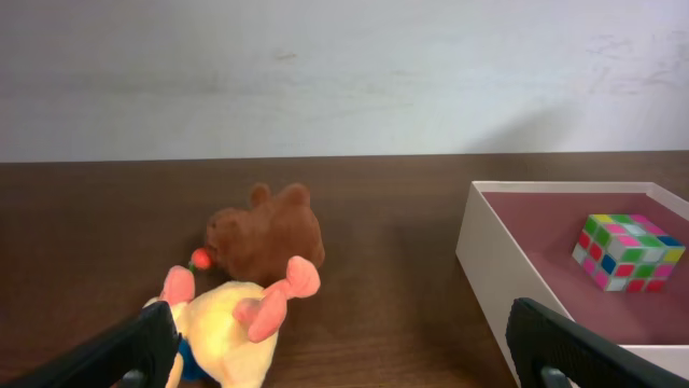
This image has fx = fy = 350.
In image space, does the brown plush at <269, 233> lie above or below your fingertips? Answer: above
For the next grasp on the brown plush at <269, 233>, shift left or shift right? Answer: left
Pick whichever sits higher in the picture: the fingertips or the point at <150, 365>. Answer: the fingertips
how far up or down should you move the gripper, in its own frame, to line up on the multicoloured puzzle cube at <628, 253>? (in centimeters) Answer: 11.7cm down
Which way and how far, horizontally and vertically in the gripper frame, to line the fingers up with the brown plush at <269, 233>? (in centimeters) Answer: 7.0cm left; 10.2cm down
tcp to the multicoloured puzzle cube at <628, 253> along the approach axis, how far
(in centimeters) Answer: 19.3cm
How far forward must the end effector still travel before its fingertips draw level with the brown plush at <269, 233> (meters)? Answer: 0.204m
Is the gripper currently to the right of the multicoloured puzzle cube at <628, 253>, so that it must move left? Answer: no
